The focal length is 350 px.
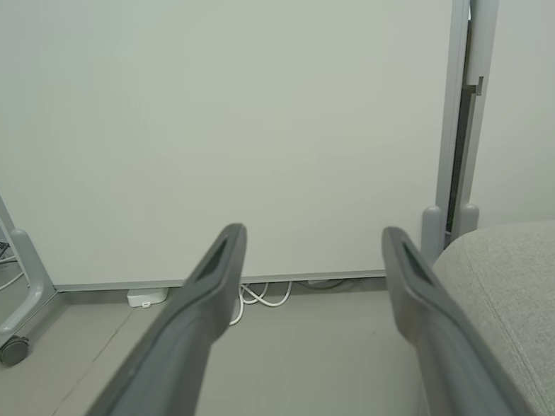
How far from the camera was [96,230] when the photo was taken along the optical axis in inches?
33.04

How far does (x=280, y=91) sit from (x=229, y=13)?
15.3 centimetres

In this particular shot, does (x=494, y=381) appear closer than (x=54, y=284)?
Yes

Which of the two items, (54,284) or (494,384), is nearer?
(494,384)

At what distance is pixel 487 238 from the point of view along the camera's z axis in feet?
1.340

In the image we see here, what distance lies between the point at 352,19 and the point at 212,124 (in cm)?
32.2

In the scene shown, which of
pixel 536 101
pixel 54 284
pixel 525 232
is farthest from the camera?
pixel 54 284

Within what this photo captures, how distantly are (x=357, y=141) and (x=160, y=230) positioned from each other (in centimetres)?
48.4

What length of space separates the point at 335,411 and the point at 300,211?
0.394 metres

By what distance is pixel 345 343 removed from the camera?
2.347ft

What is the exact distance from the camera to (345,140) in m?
0.676

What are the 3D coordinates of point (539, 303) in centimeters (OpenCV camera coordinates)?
(24.0, 8.7, 28.5)

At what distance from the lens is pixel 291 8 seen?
593mm

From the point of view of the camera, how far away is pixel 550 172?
0.645m

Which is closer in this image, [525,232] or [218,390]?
[525,232]

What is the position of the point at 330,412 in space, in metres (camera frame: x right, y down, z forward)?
(0.091, 0.360, 0.584)

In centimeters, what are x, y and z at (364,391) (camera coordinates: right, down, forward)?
(15.8, 34.0, 61.0)

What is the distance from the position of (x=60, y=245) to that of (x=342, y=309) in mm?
690

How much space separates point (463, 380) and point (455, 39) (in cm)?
67.4

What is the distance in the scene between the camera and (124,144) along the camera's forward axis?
29.05 inches

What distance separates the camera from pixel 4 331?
2.616 ft

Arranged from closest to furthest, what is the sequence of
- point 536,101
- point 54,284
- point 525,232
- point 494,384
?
point 494,384 < point 525,232 < point 536,101 < point 54,284

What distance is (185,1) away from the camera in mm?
611
